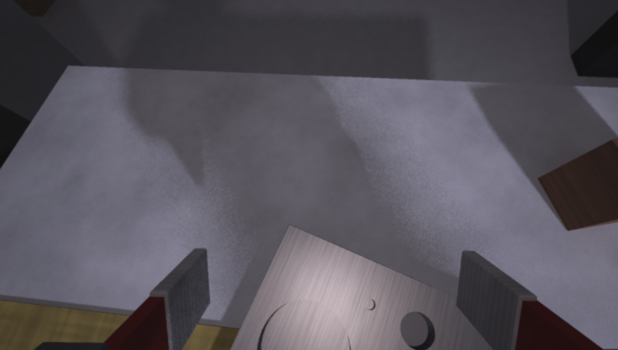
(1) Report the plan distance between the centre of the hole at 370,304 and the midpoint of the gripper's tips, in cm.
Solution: 2.4
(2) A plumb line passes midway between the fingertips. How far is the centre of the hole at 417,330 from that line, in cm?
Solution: 5.1
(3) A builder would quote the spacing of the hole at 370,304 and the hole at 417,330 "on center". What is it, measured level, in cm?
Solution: 2.7
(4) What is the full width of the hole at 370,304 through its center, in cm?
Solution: 0.6
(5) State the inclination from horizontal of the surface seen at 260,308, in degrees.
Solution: 0
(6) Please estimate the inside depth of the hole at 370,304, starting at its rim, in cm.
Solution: 0.6
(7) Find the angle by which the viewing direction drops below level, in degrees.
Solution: 66
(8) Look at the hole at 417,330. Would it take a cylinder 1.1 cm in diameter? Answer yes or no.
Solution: Yes
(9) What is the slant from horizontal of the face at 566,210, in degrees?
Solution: 90
